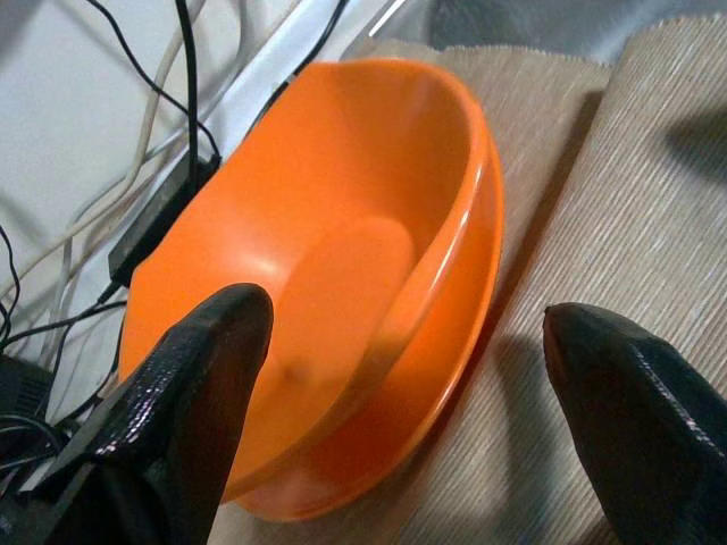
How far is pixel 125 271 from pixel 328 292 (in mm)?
264

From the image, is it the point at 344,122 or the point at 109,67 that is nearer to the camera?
the point at 344,122

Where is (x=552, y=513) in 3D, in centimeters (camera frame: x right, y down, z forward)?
(4.0, 5.1, 10.1)

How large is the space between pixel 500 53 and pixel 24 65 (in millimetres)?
359

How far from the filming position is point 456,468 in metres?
0.114

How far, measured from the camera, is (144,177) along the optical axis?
0.424 meters

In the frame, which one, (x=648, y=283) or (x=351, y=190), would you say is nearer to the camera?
(x=648, y=283)

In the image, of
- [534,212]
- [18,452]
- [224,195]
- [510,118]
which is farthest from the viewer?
[18,452]

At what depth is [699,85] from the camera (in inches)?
4.91

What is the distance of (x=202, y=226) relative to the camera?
0.261 meters

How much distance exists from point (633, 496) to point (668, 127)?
9.9 cm

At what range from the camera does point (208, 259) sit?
0.847 feet

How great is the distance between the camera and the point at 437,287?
0.346 ft

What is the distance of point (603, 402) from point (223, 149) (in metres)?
0.415

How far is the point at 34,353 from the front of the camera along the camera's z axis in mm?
468

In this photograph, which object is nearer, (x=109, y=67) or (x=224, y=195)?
(x=224, y=195)

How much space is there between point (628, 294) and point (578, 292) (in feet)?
0.040

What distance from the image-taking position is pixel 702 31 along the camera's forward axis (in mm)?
129

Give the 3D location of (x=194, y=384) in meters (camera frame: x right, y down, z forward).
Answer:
(-0.025, 0.016, 0.068)

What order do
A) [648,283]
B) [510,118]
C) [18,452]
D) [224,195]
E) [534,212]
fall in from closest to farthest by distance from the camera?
1. [648,283]
2. [534,212]
3. [510,118]
4. [224,195]
5. [18,452]

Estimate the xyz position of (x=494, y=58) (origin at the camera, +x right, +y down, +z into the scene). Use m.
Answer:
(0.064, -0.112, 0.237)

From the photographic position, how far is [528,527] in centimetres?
10.3

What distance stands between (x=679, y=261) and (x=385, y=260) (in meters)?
0.121
